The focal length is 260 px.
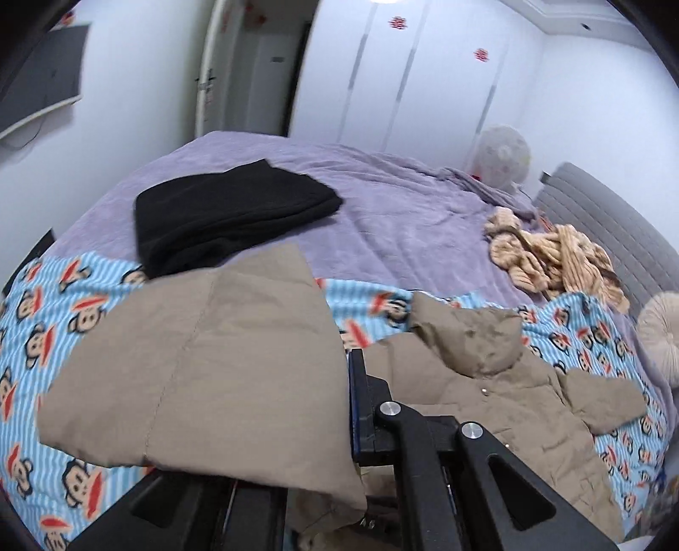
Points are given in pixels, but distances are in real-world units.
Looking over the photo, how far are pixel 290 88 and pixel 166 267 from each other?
398.1 centimetres

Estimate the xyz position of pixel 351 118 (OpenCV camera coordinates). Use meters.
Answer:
(0.074, -1.360, 1.753)

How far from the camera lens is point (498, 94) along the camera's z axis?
1.512 metres

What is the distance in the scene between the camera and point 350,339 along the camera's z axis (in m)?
0.382

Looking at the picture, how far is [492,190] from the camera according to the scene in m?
1.126

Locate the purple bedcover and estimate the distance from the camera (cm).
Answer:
(403, 212), 77.4 cm

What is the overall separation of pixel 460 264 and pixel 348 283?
0.398m

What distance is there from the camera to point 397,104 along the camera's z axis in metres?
1.680

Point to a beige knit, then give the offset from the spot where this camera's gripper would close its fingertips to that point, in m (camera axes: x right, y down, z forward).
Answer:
(551, 259), offset (0.717, -0.139, 0.548)

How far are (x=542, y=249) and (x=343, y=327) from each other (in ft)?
2.578

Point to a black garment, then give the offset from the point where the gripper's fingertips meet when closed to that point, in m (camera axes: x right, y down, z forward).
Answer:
(225, 216), offset (-0.215, -0.169, 0.306)

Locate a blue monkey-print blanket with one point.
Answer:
[51,305]

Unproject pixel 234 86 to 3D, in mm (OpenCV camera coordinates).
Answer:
(-1420, -2702, 2485)

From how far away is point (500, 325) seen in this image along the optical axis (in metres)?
0.416

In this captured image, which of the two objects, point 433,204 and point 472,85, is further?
point 472,85

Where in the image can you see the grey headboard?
[615, 229]

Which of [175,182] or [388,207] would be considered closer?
[175,182]

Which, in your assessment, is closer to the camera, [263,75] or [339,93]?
[339,93]

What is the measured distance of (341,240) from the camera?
58.8 centimetres

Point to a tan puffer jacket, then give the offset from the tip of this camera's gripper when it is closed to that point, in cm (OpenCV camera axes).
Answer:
[488,382], offset (23.7, 11.5, 22.8)

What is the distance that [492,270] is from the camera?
69.8 cm

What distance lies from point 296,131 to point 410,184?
1312 mm

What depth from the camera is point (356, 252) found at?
1.856 feet
